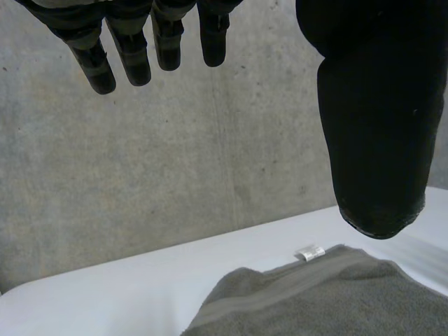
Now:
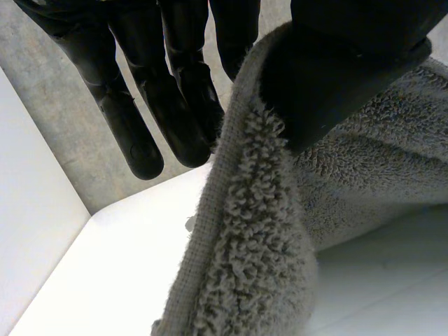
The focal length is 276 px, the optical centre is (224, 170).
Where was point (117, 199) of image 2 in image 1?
[39, 276]
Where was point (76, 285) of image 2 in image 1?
out of view
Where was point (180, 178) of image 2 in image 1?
[113, 265]
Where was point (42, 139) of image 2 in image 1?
out of view
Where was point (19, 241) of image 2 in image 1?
out of view
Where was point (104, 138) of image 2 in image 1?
[42, 213]
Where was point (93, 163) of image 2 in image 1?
[22, 235]
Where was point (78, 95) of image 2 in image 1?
[25, 166]
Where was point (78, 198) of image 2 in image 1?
out of view
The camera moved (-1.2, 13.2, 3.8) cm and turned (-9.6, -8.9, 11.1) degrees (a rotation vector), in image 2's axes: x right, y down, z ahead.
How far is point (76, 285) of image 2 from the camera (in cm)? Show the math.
Same point in image 1: out of view, so can't triangulate
Estimated depth ≈ 39.3 cm
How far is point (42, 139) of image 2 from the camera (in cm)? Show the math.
Same point in image 1: out of view, so can't triangulate
Estimated depth ≈ 62.0 cm
